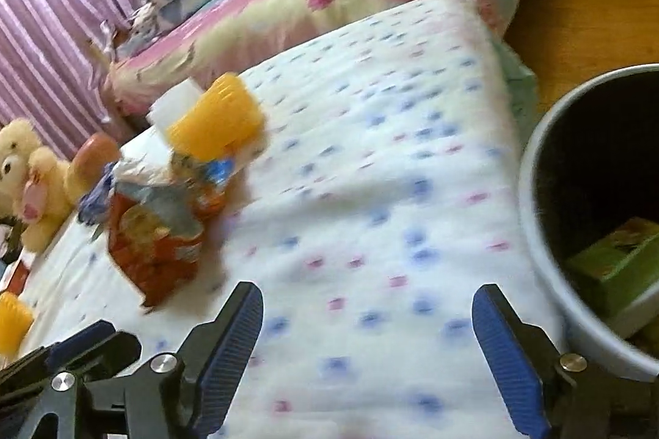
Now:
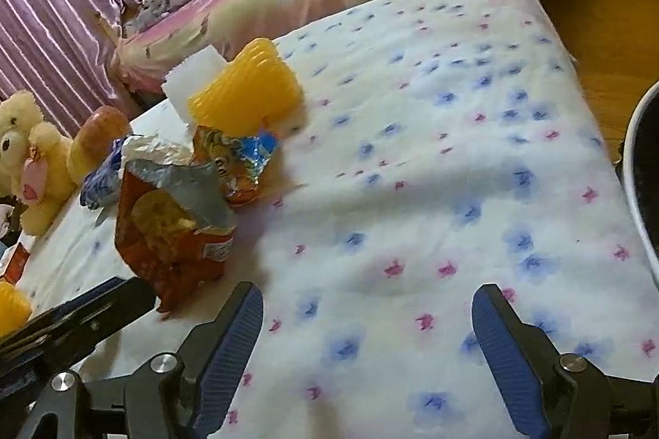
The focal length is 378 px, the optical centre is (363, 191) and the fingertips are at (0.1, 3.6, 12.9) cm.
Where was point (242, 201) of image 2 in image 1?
[208, 213]
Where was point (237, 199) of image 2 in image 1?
[205, 212]
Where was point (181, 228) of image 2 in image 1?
[159, 234]
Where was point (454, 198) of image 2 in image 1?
[367, 205]
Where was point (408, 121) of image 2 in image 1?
[343, 142]
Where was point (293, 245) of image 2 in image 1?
[247, 247]
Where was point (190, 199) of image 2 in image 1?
[166, 212]
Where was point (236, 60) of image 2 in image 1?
[206, 94]
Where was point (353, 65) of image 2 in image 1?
[306, 95]
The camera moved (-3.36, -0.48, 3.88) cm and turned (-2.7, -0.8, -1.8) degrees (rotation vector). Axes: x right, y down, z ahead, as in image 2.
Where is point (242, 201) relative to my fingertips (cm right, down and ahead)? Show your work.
In image 1: (208, 213)
Lens distortion: too large to triangulate
Depth by eye ≈ 20.1 cm
Right of the camera ≈ -6.7 cm
Down from the camera ≈ 0.6 cm
Offset = (right, down, depth) - fingertips = (-6.7, 0.6, 20.1) - (0.1, 3.6, 12.9) = (-6.8, -3.0, 7.2) cm
Is that point where the fingertips would close? no
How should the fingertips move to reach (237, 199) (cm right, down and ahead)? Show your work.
In image 1: (205, 212)
Lens distortion: too large to triangulate
Depth by eye ≈ 19.9 cm
Right of the camera ≈ -6.9 cm
Down from the camera ≈ 0.5 cm
Offset = (right, down, depth) - fingertips = (-6.9, 0.5, 19.9) - (0.1, 3.6, 12.9) = (-7.0, -3.1, 7.0) cm
Is that point where the fingertips would close? no
